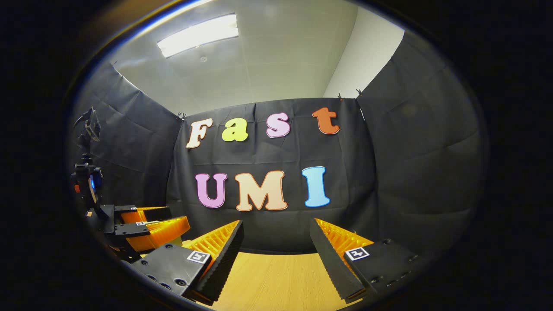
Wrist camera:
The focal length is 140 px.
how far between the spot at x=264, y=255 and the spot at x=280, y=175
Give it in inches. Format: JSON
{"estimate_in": 24.9}
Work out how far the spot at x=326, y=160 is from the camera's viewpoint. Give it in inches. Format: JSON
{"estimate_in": 37.5}
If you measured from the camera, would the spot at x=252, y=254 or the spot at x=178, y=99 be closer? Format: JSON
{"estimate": "spot at x=252, y=254"}
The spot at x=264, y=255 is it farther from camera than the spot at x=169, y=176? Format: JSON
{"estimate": false}
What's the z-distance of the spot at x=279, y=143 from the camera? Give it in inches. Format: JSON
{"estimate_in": 41.9}
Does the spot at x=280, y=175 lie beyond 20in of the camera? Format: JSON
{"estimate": true}
